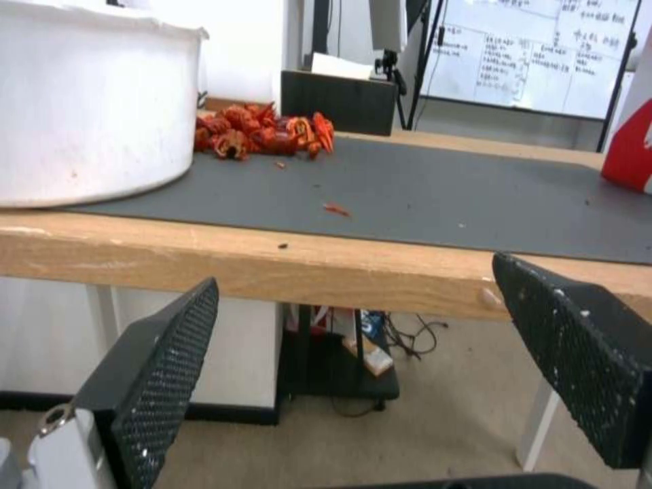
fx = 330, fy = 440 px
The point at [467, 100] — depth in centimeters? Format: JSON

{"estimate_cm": 260.1}

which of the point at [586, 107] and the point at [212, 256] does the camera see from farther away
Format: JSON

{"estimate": "point at [586, 107]"}

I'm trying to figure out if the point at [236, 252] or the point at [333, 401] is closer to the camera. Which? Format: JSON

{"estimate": "point at [236, 252]"}

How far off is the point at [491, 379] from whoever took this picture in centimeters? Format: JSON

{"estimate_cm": 137.3}

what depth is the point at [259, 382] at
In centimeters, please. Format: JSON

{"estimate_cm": 105.4}

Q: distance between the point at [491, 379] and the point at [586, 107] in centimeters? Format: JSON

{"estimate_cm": 226.2}

